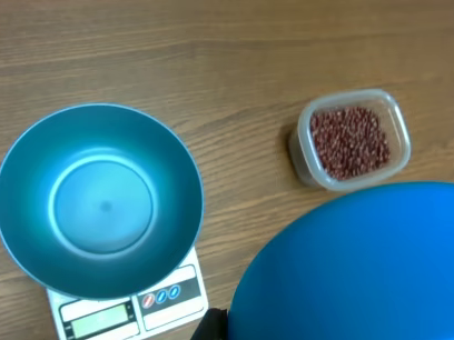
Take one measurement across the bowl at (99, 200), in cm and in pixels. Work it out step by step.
Actual span: about 16.7 cm
Opposite edges: (99, 103), (99, 299)
Span in the image = 299 - 103 = 196 px
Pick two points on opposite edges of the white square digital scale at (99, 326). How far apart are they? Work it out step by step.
Actual span: about 15.2 cm
Opposite edges: (57, 328), (203, 285)
Span in the image = sqrt((203 - 57)^2 + (328 - 285)^2) = 152 px
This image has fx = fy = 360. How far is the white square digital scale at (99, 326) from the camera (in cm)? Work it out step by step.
Distance = focal length * actual span / span in the image = 360 * 15.2 / 152 = 36.0 cm
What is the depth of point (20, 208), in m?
0.30
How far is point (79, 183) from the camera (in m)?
0.35
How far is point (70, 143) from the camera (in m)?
0.34
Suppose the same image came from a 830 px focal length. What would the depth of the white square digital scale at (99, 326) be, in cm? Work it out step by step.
Distance = focal length * actual span / span in the image = 830 * 15.2 / 152 = 83.0 cm
